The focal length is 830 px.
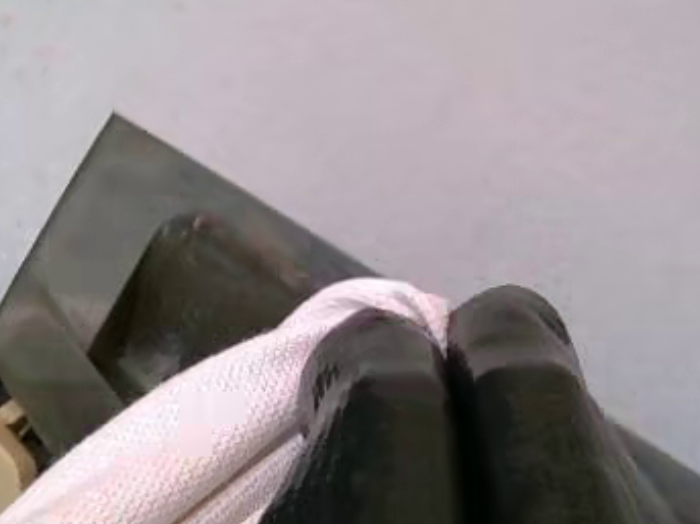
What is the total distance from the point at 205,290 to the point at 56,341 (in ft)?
0.258

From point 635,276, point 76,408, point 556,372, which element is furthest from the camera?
point 635,276

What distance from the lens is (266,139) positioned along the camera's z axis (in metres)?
0.561

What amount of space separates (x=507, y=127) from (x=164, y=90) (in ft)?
0.812

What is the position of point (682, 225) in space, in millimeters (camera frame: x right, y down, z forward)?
(184, -20, 453)

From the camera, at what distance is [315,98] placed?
546mm

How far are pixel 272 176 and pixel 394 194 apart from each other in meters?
0.088

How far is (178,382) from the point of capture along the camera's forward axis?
0.345 feet

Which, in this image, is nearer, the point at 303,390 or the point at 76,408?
the point at 303,390

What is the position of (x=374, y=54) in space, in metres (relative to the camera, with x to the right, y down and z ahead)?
(0.016, -0.132, 0.529)

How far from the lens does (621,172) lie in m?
0.468

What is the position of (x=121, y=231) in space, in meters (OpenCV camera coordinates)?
(-0.105, -0.014, 0.386)

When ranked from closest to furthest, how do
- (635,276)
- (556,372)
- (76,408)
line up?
(556,372)
(76,408)
(635,276)

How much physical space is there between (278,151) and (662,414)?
0.292 metres

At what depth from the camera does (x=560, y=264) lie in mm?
485

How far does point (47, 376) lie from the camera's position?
390 millimetres

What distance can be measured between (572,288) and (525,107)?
0.111m

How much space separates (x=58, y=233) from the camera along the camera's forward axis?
39.6 centimetres

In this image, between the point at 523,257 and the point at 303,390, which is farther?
the point at 523,257

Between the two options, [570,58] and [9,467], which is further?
[570,58]

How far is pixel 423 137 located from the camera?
20.38 inches

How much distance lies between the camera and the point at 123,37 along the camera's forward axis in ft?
1.977
